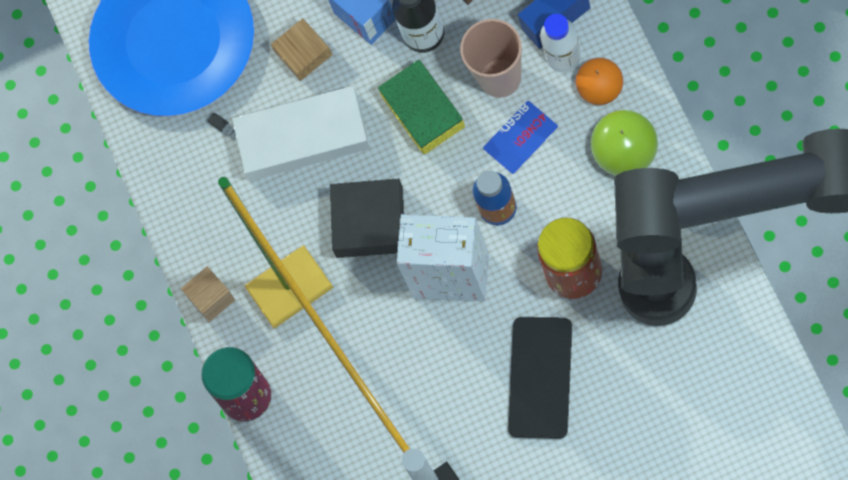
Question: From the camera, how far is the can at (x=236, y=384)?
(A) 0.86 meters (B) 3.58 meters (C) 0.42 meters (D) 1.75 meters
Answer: B

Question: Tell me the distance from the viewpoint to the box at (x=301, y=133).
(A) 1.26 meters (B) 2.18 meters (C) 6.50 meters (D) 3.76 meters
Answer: D

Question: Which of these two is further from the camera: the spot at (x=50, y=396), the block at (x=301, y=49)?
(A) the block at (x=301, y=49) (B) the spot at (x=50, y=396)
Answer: B

